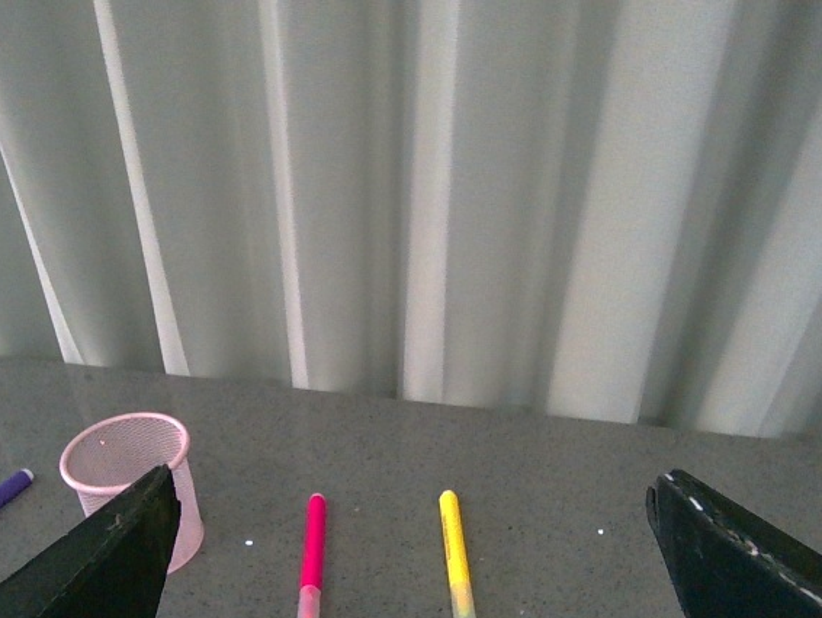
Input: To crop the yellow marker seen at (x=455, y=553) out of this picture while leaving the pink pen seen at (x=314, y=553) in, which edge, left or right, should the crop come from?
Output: Right.
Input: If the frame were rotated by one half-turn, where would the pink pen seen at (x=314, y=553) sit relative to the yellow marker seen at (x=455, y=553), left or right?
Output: Right.
